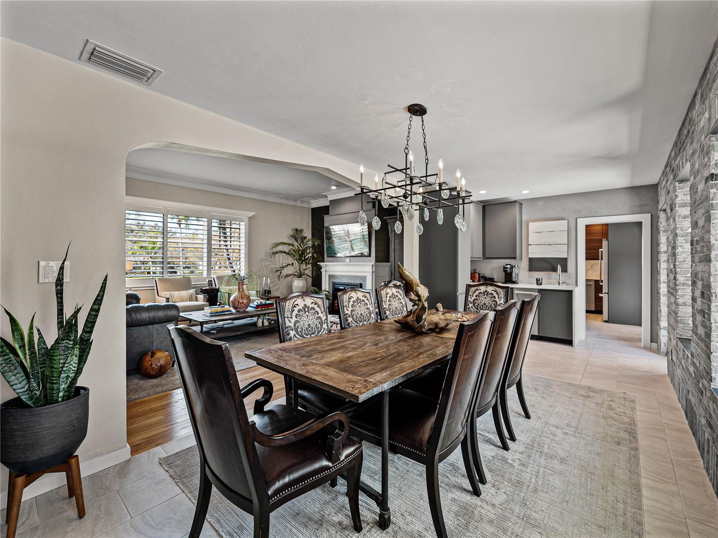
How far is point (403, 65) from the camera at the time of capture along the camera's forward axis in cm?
202

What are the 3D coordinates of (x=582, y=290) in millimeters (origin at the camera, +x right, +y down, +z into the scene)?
(3599, 347, 5484)

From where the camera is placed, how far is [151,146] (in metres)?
2.36

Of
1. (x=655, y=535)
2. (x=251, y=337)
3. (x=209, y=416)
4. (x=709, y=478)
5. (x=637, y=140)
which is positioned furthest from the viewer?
(x=251, y=337)

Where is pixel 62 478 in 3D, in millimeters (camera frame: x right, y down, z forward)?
(-1655, 1170, 1903)

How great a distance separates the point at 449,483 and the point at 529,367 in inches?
105

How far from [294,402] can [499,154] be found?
3.26 meters

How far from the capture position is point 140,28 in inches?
68.0

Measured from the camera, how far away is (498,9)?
62.0 inches

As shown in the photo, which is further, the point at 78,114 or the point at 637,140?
the point at 637,140

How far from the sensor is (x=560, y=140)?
326 cm

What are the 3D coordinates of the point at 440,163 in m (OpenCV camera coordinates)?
(0.53, -0.69, 2.23)

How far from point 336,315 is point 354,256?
1.23 metres

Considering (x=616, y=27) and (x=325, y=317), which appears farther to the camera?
(x=325, y=317)

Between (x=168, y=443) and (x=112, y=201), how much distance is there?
1637 mm

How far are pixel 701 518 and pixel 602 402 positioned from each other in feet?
4.79

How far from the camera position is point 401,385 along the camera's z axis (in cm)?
236

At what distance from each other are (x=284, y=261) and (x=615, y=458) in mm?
6656

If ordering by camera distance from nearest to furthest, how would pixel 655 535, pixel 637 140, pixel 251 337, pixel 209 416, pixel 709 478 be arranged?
pixel 209 416
pixel 655 535
pixel 709 478
pixel 637 140
pixel 251 337

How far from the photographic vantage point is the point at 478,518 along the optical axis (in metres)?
1.64

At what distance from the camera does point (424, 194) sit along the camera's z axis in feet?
8.51

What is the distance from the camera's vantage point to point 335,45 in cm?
185
